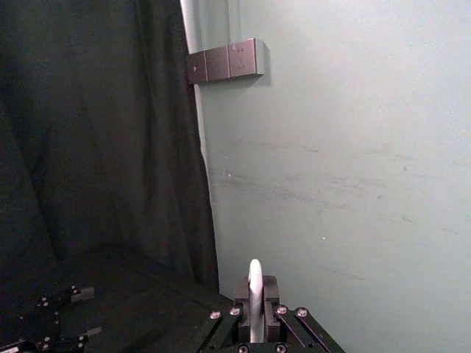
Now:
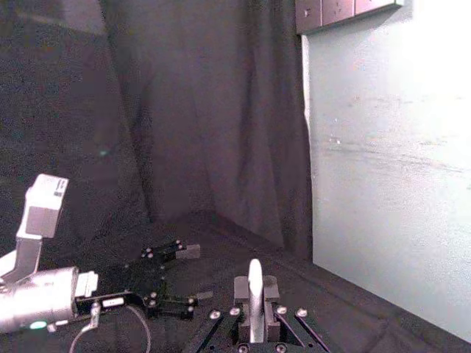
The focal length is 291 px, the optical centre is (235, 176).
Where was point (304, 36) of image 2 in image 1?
[196, 85]
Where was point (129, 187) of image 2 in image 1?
[31, 230]
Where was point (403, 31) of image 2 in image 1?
[266, 93]
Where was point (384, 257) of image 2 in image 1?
[270, 269]
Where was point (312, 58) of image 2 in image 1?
[204, 104]
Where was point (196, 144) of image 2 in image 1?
[101, 183]
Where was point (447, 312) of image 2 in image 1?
[314, 306]
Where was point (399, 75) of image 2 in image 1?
[267, 125]
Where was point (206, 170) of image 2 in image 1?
[113, 206]
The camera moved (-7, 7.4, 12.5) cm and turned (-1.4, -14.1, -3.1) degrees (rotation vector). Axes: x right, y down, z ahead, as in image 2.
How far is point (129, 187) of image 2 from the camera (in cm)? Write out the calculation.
Match in image 1: (31, 230)
Lens distortion: small
Without the rotation = (31, 230) rotated by (1.4, 14.1, 3.1) degrees = (122, 209)
Disparity in y = 209 - 187 = 22 px
Pixels from centre = 209 - 176 = 33 px
Depth = (focal length × move down - pixels from centre × move ahead) / disparity = (291 × 7.4 - 33 × 12.5) / 22 = (2153.4 - 412.5) / 22 = 1740.9 / 22 = 79.1 cm
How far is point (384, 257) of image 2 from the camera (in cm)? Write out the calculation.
Match in image 1: (270, 269)
Lens distortion: small
Without the rotation = (270, 269) rotated by (1.4, 14.1, 3.1) degrees = (340, 270)
Disparity in x = 340 - 384 = -44 px
Pixels from centre = 340 - 235 = 105 px
Depth = (focal length × move right - pixels from centre × move ahead) / disparity = (291 × (-7) - 105 × 12.5) / (-44) = (-2037 - 1312.5) / (-44) = -3349.5 / (-44) = 76.1 cm
